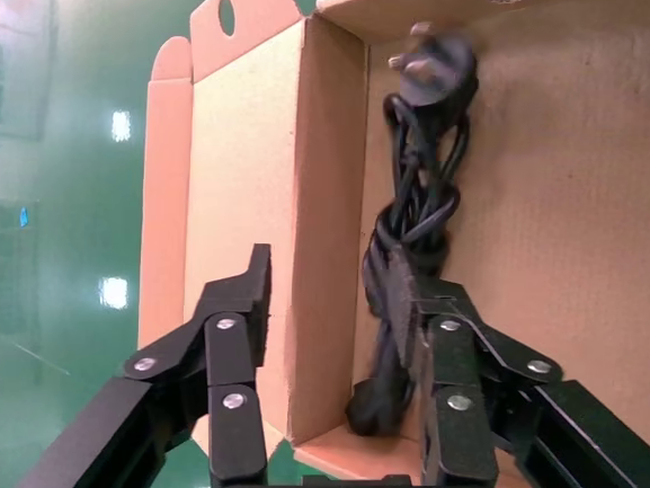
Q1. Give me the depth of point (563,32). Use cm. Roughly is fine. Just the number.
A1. 23

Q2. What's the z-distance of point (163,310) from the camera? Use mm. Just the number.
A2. 387

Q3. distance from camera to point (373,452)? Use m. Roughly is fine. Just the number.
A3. 0.25

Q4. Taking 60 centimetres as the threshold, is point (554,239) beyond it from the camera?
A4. nope

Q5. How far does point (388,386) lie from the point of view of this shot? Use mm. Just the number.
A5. 254

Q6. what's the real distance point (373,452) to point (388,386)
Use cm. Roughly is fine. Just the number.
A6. 4

